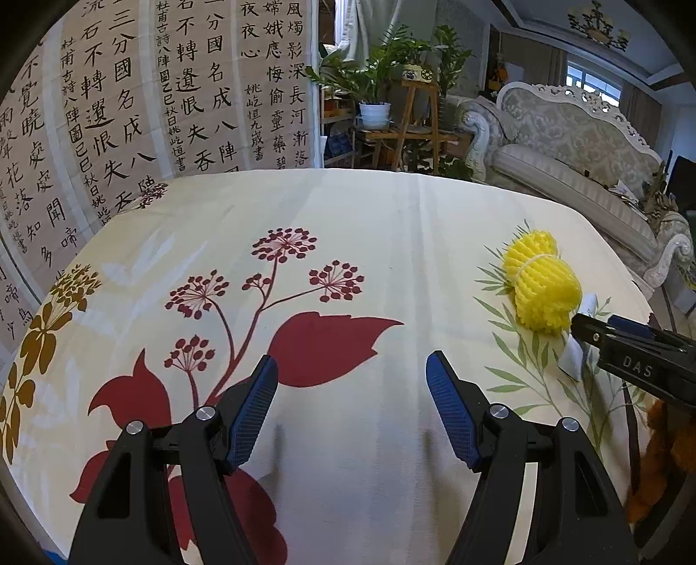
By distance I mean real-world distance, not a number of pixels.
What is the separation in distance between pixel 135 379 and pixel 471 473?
0.689 feet

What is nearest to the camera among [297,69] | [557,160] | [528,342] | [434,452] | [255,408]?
[255,408]

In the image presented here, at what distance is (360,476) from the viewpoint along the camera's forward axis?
0.345 ft

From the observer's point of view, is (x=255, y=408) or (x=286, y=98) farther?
(x=286, y=98)

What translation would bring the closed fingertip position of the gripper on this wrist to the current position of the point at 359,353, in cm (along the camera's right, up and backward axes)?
(0.5, -0.1, -2.5)

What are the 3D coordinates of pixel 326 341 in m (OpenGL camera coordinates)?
(-0.015, -0.030, -0.160)

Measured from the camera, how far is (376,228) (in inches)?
9.82

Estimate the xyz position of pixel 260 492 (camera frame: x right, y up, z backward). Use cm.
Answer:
(-4.4, -9.6, -9.6)

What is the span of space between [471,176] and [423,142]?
1.357ft

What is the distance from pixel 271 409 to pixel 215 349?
2.23 inches

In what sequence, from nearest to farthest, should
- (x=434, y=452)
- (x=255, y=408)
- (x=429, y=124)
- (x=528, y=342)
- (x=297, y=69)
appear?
(x=255, y=408) < (x=434, y=452) < (x=528, y=342) < (x=297, y=69) < (x=429, y=124)

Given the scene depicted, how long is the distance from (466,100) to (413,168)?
712mm

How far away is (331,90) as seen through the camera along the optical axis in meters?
1.182

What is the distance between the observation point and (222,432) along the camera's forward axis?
67 mm

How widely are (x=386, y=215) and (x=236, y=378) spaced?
209mm

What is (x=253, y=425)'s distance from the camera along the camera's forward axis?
0.267 feet

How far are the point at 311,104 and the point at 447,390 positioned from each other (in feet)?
3.748

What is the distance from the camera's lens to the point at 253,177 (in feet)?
1.131

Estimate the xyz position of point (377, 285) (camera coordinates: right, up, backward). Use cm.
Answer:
(1.9, 0.5, -19.6)

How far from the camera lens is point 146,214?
28.3 centimetres

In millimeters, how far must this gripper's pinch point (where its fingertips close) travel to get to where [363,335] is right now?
35

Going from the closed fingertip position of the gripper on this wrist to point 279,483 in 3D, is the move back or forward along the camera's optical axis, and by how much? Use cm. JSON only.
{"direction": "back", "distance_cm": 3.0}

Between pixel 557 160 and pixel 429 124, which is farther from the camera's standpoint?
pixel 557 160

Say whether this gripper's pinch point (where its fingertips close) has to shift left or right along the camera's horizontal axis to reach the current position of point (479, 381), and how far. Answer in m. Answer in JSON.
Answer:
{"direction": "right", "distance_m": 0.077}

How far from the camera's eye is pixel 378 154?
4.496ft

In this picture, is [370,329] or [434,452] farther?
[370,329]

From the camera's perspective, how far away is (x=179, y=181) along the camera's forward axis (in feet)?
1.182
